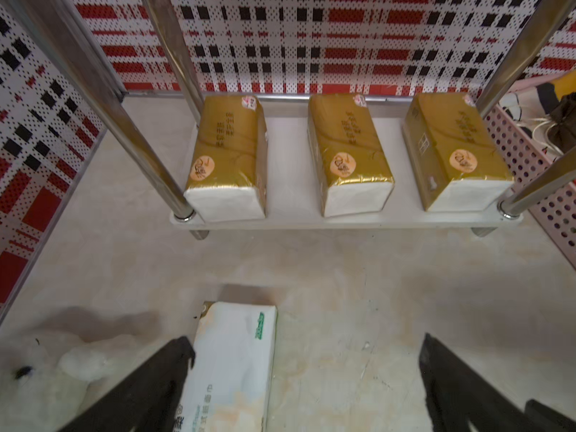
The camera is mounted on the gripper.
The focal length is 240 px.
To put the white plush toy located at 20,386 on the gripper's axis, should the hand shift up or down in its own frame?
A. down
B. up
A
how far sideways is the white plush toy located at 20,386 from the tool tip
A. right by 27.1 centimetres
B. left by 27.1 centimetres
B
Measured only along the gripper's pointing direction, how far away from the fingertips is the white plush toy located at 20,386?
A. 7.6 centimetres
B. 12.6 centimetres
A
